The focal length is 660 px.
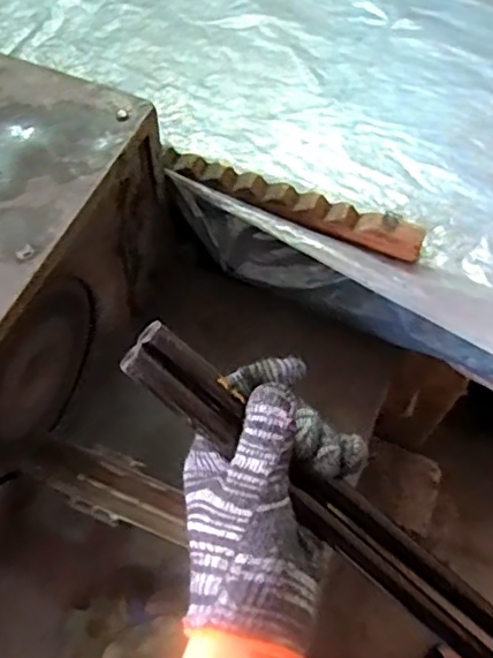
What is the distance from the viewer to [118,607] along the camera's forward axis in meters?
0.524

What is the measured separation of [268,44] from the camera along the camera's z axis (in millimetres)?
684

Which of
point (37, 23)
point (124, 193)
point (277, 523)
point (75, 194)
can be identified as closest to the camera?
point (277, 523)

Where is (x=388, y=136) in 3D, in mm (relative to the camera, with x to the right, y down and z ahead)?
(141, -190, 638)

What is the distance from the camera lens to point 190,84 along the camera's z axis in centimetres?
65.8

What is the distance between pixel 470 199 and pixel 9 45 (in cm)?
50.3

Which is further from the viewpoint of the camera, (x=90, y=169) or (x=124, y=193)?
(x=124, y=193)

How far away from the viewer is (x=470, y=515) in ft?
4.393

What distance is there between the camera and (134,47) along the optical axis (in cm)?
67.6

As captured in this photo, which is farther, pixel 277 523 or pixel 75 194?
pixel 75 194

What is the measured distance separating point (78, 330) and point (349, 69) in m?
0.390

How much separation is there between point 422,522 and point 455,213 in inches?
29.39

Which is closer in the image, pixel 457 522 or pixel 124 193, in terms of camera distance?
pixel 124 193

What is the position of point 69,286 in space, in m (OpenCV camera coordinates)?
(-0.140, -0.034, 0.516)

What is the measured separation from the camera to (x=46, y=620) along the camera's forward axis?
54.3 cm

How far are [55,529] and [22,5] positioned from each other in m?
0.552

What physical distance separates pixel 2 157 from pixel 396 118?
38.3 centimetres

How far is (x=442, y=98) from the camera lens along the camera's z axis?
2.168 feet

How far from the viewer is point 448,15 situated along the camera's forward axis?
71.2cm

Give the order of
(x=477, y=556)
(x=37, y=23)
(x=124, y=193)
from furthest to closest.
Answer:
(x=477, y=556) > (x=37, y=23) > (x=124, y=193)

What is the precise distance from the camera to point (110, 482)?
538 mm

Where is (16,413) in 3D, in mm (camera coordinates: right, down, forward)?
(-175, 64, 504)

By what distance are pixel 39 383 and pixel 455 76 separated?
1.690 feet
